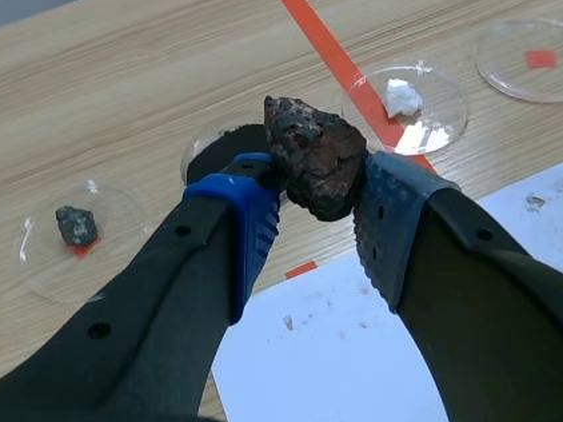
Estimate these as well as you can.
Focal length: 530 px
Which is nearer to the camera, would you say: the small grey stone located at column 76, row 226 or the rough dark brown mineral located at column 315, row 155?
the rough dark brown mineral
